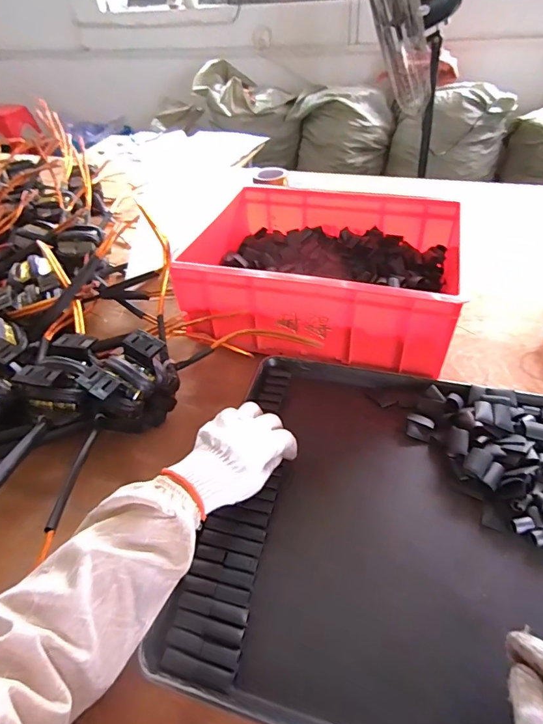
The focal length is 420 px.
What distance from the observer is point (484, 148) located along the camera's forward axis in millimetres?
2057

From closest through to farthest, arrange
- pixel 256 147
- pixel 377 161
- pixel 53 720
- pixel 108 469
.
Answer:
pixel 53 720, pixel 108 469, pixel 256 147, pixel 377 161

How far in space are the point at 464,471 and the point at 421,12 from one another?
5.262 feet

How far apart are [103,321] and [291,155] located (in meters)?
2.018

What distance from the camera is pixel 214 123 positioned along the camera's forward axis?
2276 mm

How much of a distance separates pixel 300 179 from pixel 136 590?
0.998m

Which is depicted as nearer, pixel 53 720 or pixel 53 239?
pixel 53 720

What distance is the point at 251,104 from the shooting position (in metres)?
2.216

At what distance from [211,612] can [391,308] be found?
38.6cm

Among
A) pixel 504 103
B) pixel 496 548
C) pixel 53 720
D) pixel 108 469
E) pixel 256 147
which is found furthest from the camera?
pixel 504 103

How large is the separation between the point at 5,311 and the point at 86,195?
37.5cm

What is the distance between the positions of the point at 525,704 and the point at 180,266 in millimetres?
541

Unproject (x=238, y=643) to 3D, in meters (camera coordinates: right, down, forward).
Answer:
(-0.029, 0.245, 0.375)

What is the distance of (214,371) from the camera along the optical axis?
64.5 centimetres

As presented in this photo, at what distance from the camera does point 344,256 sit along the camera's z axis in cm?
72.4

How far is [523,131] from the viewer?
202.1 centimetres

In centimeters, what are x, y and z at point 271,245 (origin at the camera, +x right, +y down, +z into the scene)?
(0.1, -20.8, 74.5)

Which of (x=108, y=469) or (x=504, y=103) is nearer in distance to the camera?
(x=108, y=469)

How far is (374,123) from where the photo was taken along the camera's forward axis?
7.086 ft

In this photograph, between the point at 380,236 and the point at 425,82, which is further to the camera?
the point at 425,82

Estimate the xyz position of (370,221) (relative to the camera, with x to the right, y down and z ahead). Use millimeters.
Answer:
(174, -249, 738)

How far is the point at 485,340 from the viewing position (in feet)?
2.140

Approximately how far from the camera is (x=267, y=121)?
2.249m
